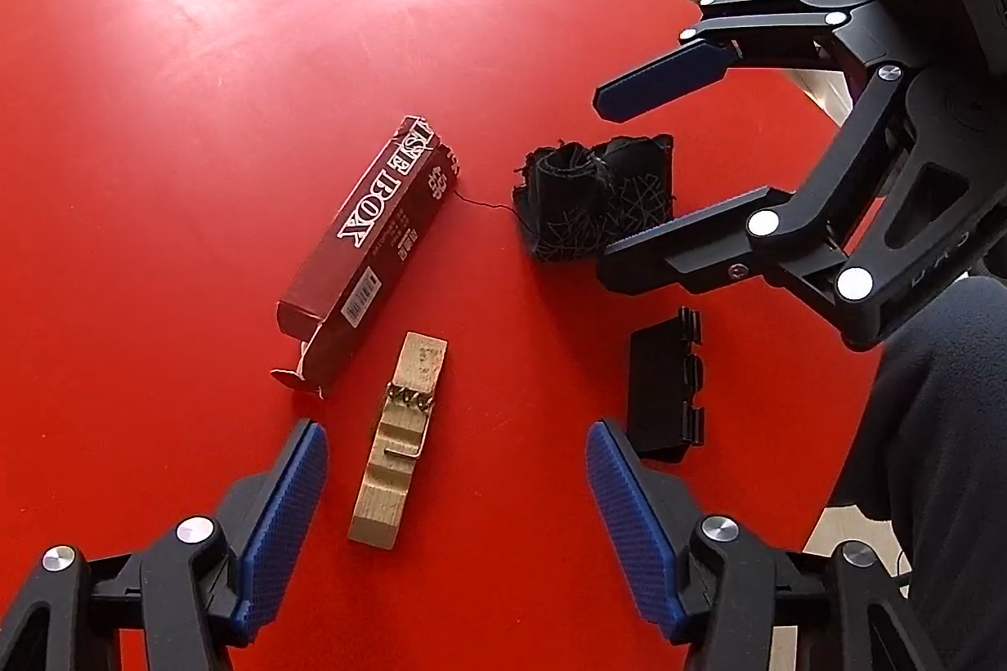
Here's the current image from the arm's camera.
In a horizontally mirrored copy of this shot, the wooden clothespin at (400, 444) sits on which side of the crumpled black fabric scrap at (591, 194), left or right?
right

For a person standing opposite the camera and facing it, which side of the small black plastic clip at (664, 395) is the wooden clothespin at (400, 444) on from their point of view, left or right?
right

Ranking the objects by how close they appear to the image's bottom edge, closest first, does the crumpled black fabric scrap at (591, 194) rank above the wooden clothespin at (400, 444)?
no

